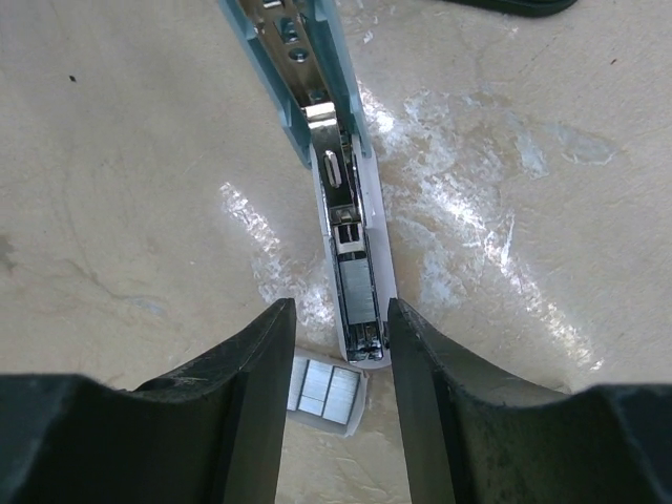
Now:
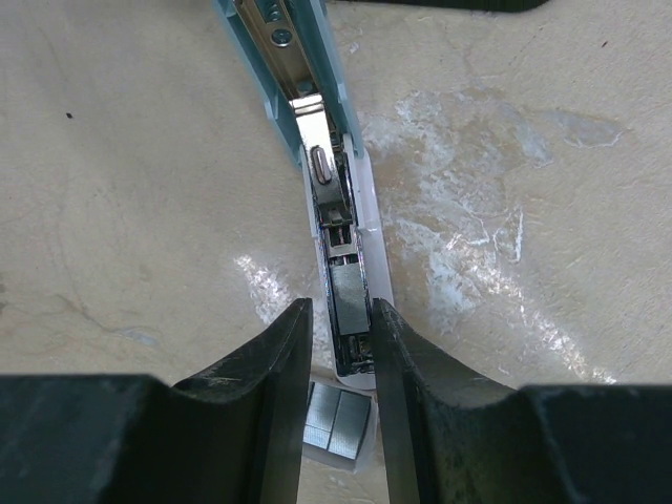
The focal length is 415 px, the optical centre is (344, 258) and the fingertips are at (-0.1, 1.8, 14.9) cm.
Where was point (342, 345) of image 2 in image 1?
[350, 333]
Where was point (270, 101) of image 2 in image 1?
[283, 109]
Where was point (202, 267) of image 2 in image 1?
[208, 245]
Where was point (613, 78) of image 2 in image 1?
[616, 97]
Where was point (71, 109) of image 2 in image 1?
[75, 72]
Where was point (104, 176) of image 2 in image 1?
[111, 146]
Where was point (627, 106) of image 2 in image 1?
[625, 127]
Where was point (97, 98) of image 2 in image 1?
[101, 62]
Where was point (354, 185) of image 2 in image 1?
[362, 186]
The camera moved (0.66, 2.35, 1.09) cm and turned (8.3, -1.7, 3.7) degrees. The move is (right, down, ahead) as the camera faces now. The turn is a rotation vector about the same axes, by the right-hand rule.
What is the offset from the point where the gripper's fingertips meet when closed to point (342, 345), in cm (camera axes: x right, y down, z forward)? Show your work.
Same point in image 1: (350, 333)
Lens distortion: small
With the camera's turn undone = (350, 333) rotated by (-8.3, 1.7, -3.7) degrees = (370, 396)
Shift in y = 396 − 345 = 51 px
Pixels from centre = 396 − 258 = 138 px
Depth = (focal length × move down − pixels from centre × move ahead) ÷ shift = (415 × 2.35 − 138 × 1.09) ÷ 51 = (975.25 − 150.42) ÷ 51 = 824.83 ÷ 51 = 16.2 cm
Right of the camera = (x − centre x) × depth ÷ focal length = (342 − 344) × 16.2 ÷ 415 = -0.1 cm
Down from the camera = (y − centre y) × depth ÷ focal length = (345 − 258) × 16.2 ÷ 415 = 3.4 cm
Offset = (right, down, depth) − fingertips = (-0.1, 3.4, 16.2) − (-0.1, 1.8, 14.9) = (0.0, 1.6, 1.3) cm
Between the fingers? no
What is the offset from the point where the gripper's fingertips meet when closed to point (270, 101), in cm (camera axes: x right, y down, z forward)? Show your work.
Same point in image 1: (283, 109)
Lens distortion: small
With the camera's turn undone = (283, 109) rotated by (-8.3, 1.7, -3.7) degrees = (290, 178)
Shift in y = 178 − 101 = 77 px
Pixels from centre = 178 − 258 = -80 px
Depth = (focal length × move down − pixels from centre × move ahead) ÷ shift = (415 × 2.35 − (-80) × 1.09) ÷ 77 = (975.25 − (-87.2)) ÷ 77 = 1062.45 ÷ 77 = 13.8 cm
Right of the camera = (x − centre x) × depth ÷ focal length = (270 − 344) × 13.8 ÷ 415 = -2.5 cm
Down from the camera = (y − centre y) × depth ÷ focal length = (101 − 258) × 13.8 ÷ 415 = -5.2 cm
Offset = (right, down, depth) − fingertips = (-2.5, -5.2, 13.8) − (-0.1, 1.8, 14.9) = (-2.4, -7.0, -1.1) cm
Between the fingers? no
